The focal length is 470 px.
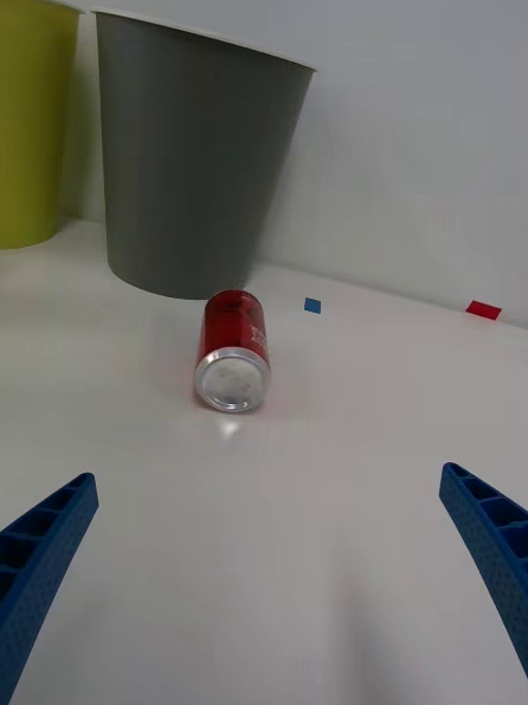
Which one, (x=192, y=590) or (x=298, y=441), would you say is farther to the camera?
(x=298, y=441)

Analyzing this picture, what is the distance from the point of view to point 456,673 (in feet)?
0.683

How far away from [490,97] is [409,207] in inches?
5.63

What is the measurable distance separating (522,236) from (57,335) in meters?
0.550

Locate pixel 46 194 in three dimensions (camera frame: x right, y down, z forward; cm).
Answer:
(-23.7, -17.2, 50.4)

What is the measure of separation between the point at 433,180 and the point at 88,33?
0.428m

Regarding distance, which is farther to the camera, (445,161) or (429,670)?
(445,161)

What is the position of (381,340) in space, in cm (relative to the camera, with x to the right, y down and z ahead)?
(12.6, -1.3, 49.7)

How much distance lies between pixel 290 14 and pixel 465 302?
411 millimetres

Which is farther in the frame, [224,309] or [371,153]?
[371,153]

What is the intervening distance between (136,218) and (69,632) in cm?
35.2

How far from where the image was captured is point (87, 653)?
0.183m

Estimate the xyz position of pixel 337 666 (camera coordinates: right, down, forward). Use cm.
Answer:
(3.2, 13.5, 20.0)

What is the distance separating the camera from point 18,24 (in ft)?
1.251

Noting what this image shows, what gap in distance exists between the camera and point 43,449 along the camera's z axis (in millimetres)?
266

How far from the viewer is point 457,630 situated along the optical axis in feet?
0.742

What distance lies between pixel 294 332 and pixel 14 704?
0.354 meters

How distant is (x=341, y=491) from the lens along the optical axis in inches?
11.45

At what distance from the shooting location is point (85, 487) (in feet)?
0.460

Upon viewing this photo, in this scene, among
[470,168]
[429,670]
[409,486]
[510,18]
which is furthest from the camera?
[470,168]

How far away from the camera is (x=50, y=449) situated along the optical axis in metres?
0.267

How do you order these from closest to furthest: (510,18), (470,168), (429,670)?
(429,670) → (510,18) → (470,168)

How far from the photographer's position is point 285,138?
0.437m
